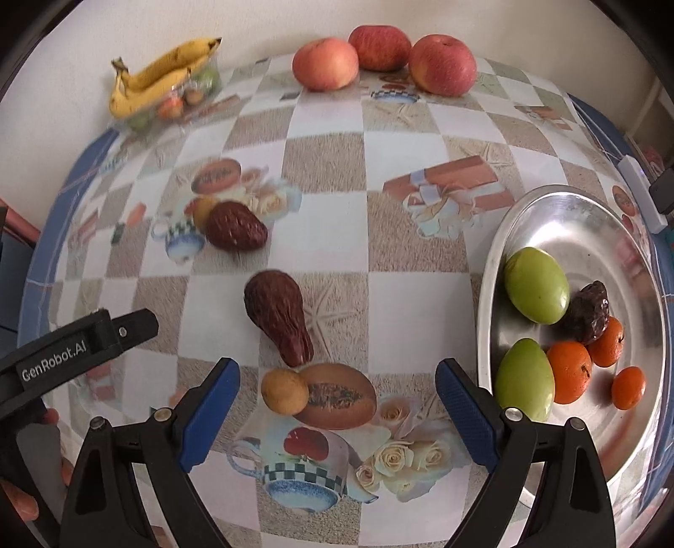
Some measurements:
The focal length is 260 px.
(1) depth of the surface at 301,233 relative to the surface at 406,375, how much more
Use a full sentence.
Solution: Relative to the camera, the surface at 301,233 is deeper than the surface at 406,375 by 33 mm.
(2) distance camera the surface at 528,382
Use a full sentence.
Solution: The surface at 528,382 lies at roughly 95 mm from the camera.
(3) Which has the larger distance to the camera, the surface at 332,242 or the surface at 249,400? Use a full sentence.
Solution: Out of the surface at 332,242 and the surface at 249,400, the one further from the camera is the surface at 332,242.
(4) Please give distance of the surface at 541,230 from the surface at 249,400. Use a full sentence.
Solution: Between the surface at 541,230 and the surface at 249,400, the distance is 226 mm.
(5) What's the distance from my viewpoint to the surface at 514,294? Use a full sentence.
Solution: The camera sees the surface at 514,294 at a depth of 121 mm.
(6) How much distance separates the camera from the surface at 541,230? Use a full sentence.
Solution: The surface at 541,230 is at a depth of 138 mm.
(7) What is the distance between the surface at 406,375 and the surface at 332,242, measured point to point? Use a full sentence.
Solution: The distance separating the surface at 406,375 and the surface at 332,242 is roughly 93 mm.
